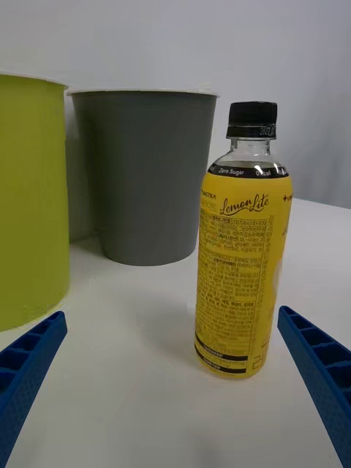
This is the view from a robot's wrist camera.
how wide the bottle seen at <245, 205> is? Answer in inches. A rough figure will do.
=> 2 inches.
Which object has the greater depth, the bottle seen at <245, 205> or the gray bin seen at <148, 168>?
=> The gray bin.
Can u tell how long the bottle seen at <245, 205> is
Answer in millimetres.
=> 203 millimetres.
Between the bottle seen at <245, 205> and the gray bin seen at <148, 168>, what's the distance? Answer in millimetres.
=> 209 millimetres.
